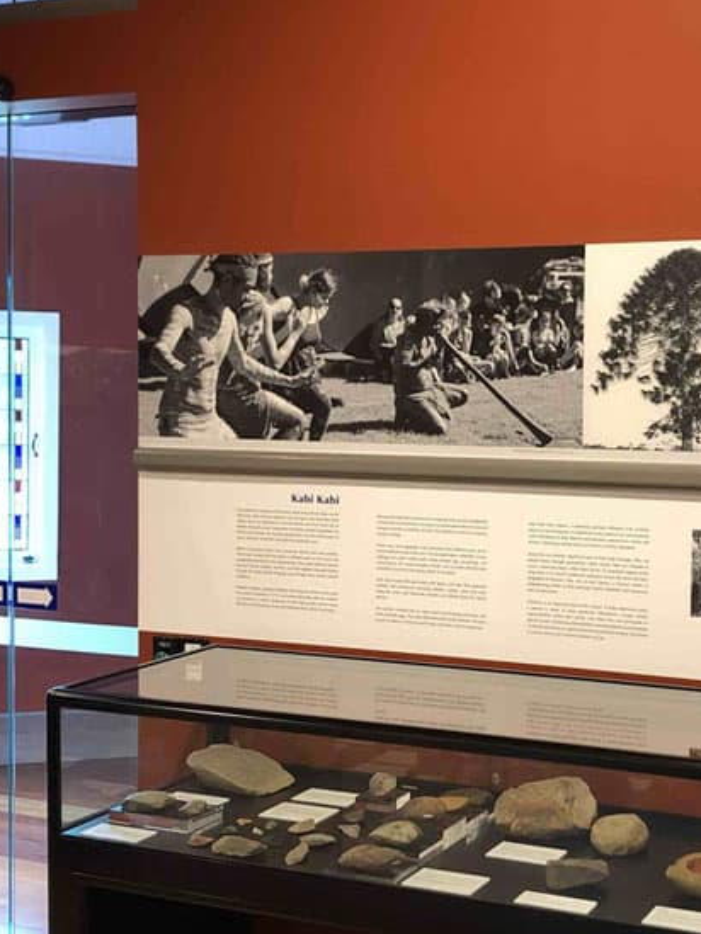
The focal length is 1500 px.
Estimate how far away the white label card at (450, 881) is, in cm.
260.9
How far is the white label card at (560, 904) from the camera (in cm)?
253.1
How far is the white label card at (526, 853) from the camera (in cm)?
264.1
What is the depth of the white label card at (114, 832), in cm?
290.4
